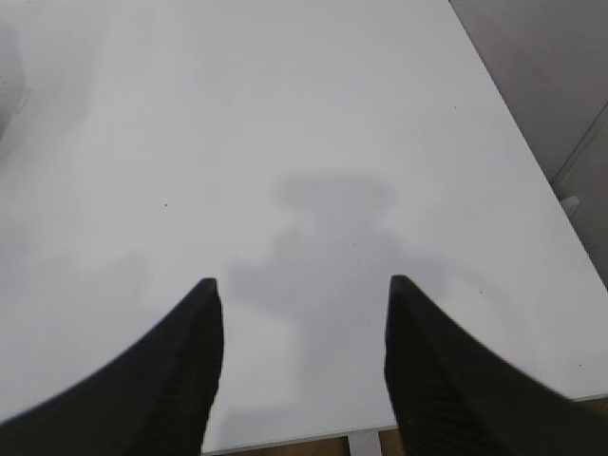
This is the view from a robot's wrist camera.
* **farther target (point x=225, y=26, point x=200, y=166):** Point x=225, y=26.
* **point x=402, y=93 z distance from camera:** 493 mm.
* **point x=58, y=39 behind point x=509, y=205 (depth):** 109 mm.
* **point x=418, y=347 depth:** 92 mm.
